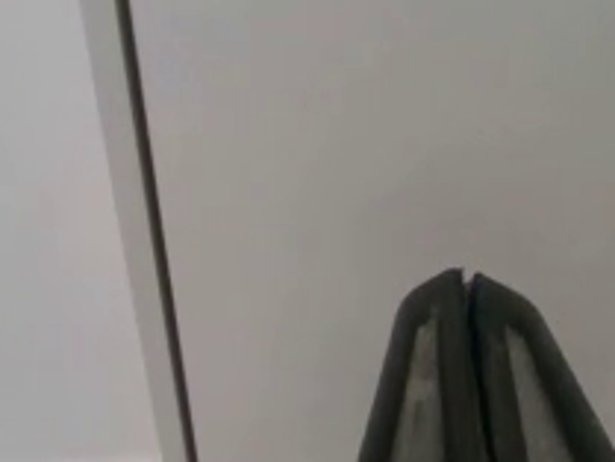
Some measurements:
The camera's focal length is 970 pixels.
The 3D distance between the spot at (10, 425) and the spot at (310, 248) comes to 49.8 centimetres.
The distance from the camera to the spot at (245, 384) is 33.5 centimetres.
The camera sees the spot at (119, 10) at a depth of 26.1 centimetres.
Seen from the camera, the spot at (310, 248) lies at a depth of 30.8 centimetres.
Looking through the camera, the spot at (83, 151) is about 61.1 centimetres away.
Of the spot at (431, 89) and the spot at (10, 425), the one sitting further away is the spot at (10, 425).
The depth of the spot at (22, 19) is 57.3 centimetres.
